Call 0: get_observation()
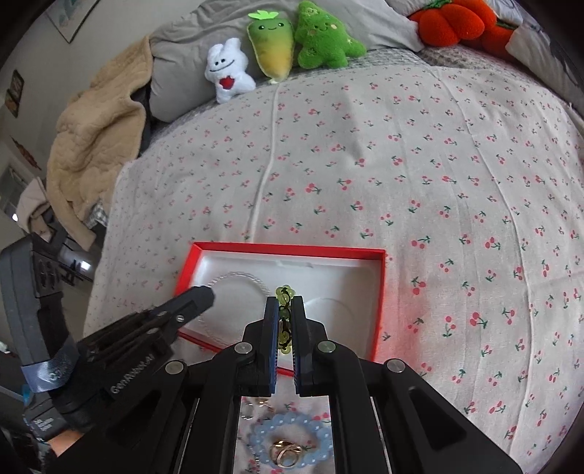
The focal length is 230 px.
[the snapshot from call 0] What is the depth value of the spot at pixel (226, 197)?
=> 30.9 centimeters.
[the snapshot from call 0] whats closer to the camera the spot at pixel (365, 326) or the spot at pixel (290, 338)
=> The spot at pixel (290, 338).
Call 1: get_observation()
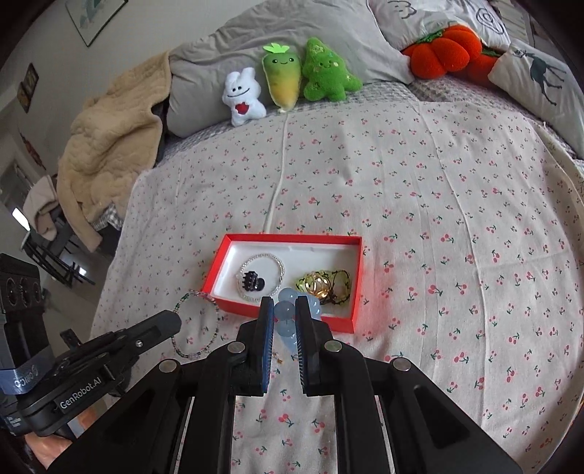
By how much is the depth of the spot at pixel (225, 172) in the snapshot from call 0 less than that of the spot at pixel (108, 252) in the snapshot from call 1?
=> 70.1 centimeters.
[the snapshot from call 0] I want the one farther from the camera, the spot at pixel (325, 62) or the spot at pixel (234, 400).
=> The spot at pixel (325, 62).
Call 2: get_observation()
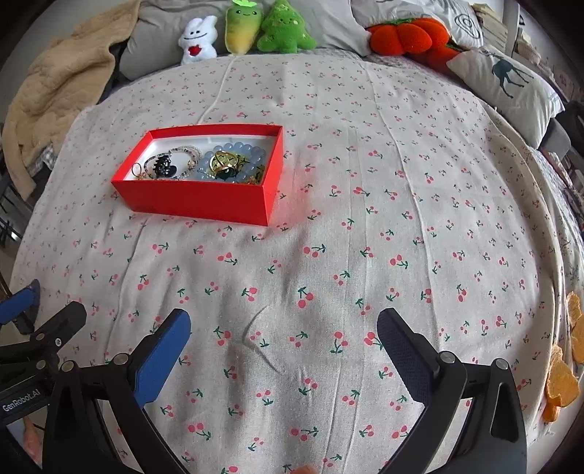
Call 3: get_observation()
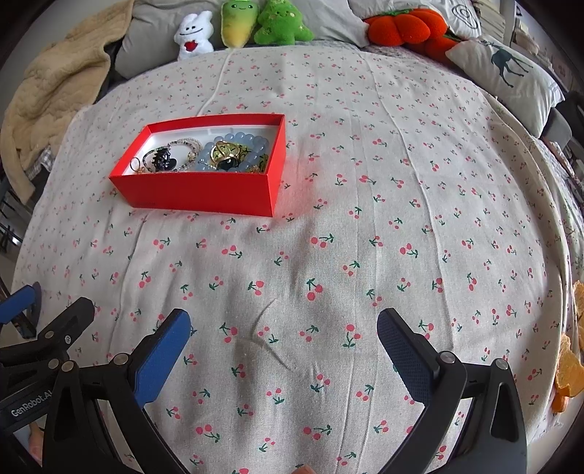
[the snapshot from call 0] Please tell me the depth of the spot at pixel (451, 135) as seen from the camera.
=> 21.1 centimeters.
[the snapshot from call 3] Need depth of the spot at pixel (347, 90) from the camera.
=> 31.4 centimeters.
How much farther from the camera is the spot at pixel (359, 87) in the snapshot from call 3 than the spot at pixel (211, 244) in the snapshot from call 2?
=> 10.8 centimeters.
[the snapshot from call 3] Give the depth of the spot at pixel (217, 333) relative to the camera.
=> 15.8 centimeters.
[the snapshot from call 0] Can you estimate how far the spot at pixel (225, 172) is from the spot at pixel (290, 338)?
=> 30.9 centimeters.
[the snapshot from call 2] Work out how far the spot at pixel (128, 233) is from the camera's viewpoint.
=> 21.5 centimeters.
